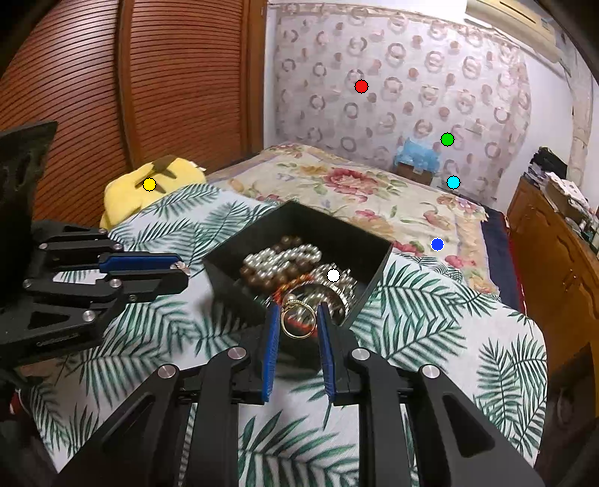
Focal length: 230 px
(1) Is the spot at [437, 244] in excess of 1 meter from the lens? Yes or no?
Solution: no
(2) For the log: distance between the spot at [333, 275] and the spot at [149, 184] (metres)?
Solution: around 0.65 meters
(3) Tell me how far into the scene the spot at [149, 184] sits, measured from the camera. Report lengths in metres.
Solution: around 0.58 meters
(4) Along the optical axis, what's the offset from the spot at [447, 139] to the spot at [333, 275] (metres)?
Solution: around -1.20 meters
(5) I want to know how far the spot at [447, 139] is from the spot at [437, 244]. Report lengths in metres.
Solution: around 1.31 meters
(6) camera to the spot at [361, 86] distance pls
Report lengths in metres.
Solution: around 1.50 meters
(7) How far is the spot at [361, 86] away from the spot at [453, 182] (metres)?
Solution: around 1.13 meters
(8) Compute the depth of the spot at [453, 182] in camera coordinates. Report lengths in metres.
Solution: around 1.57 meters
